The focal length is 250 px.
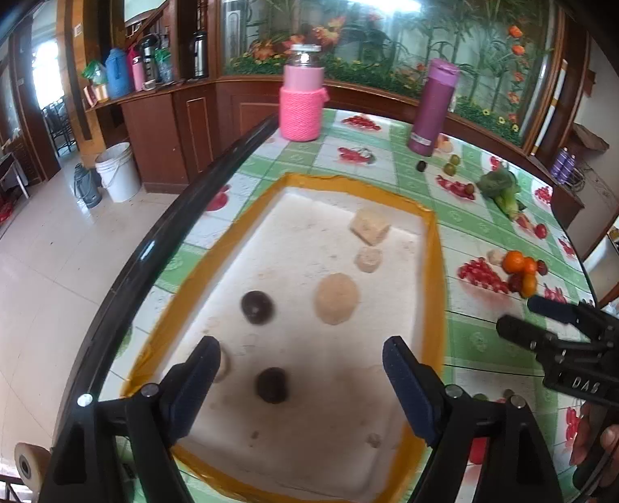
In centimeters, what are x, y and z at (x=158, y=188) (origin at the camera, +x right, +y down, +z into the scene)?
(-102.8, -45.3, 144.9)

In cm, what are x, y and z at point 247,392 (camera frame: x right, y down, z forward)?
(-4.5, 10.2, 15.7)

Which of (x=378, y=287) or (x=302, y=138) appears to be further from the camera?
(x=302, y=138)

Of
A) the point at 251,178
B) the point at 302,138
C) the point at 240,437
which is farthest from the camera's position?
the point at 302,138

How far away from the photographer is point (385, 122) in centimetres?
53.4

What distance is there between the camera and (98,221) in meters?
1.279

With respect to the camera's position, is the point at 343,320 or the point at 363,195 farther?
the point at 363,195

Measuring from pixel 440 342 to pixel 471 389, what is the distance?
0.084 m

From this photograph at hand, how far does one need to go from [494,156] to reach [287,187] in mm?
573

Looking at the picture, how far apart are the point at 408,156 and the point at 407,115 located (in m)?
0.813

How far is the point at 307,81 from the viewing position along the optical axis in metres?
0.344

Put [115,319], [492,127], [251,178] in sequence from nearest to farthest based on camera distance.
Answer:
[115,319] < [251,178] < [492,127]

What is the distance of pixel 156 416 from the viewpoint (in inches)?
2.15

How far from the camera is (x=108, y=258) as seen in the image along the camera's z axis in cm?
108.6

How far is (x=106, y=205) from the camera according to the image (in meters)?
1.390

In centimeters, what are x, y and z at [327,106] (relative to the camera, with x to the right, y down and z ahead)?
(9.4, -72.7, 110.0)

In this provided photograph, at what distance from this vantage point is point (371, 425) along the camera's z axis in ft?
0.479

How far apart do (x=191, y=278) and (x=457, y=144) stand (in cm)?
63.8

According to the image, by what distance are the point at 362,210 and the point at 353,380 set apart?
6.67 inches

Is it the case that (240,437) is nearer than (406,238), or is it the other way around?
(240,437)

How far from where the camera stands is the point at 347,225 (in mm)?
284

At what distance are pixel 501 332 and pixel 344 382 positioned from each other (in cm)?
12.8

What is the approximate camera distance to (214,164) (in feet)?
1.194
